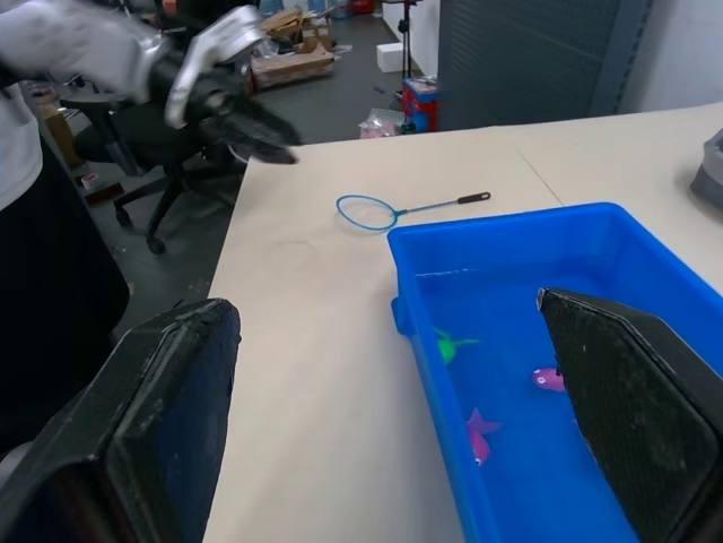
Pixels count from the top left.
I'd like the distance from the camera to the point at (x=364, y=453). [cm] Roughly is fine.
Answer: 29 cm
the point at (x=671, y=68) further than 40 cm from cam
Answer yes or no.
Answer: Yes
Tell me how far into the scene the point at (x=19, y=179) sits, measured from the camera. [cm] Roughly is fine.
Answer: 42 cm
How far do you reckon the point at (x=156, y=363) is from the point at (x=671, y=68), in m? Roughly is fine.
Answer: 1.07 m
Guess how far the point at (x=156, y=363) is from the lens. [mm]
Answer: 64 mm
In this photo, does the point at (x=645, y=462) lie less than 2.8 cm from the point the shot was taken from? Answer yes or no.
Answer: No
